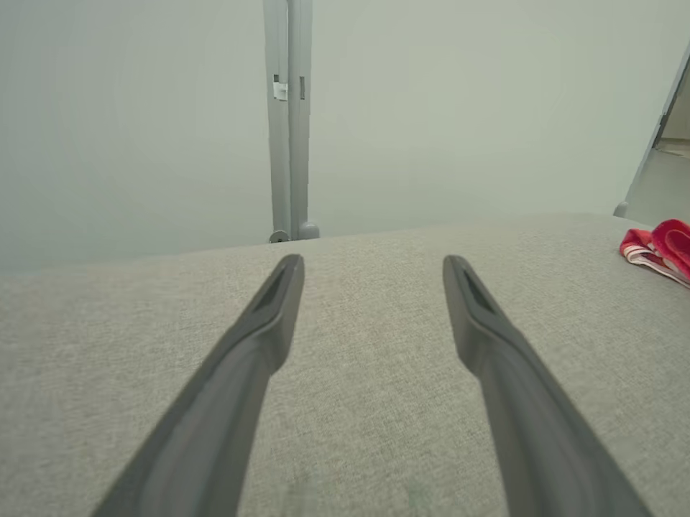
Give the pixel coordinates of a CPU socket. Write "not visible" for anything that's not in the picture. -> not visible
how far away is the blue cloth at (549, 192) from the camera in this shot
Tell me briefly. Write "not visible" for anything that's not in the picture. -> not visible
